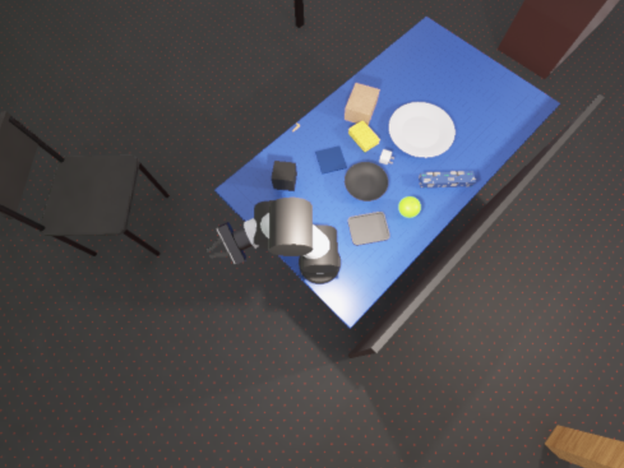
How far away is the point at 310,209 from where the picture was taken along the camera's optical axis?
0.926 metres

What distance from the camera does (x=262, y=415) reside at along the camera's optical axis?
1.979m

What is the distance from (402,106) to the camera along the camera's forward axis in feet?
4.779

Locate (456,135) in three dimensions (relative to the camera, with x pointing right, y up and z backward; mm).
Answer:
(561, 385, -1435)

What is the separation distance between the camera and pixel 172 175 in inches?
95.80

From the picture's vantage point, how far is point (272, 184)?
1.336m

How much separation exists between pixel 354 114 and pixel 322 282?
0.656 m

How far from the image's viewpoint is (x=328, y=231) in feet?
3.574

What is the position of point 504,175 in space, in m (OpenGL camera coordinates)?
(1.239, 0.383, -2.385)

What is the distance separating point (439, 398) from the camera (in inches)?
78.15

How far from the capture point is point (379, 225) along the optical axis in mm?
1321

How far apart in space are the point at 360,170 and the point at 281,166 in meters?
0.297

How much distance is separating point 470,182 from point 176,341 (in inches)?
66.96

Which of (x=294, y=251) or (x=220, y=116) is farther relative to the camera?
(x=220, y=116)

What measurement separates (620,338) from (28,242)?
3.441 m

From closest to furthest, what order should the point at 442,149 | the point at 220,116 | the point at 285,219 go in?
the point at 285,219 < the point at 442,149 < the point at 220,116

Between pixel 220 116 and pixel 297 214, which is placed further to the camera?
pixel 220 116

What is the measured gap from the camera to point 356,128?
1.415m

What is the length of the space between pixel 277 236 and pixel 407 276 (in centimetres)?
147.7

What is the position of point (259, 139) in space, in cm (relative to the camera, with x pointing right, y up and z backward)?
(-35.4, 64.4, -250.8)

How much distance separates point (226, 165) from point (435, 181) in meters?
1.528

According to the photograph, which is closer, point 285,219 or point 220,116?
point 285,219

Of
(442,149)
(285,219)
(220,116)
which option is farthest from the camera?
(220,116)
